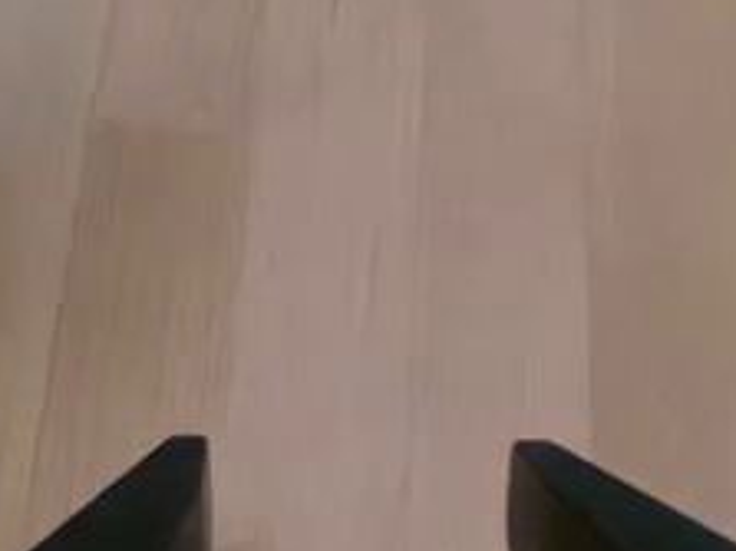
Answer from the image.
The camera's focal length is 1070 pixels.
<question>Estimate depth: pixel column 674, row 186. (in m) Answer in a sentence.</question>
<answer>The camera is 0.315 meters from pixel column 674, row 186.</answer>
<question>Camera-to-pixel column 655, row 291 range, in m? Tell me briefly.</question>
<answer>About 0.300 meters from the camera.</answer>
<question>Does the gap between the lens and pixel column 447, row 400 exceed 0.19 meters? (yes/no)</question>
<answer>Yes</answer>
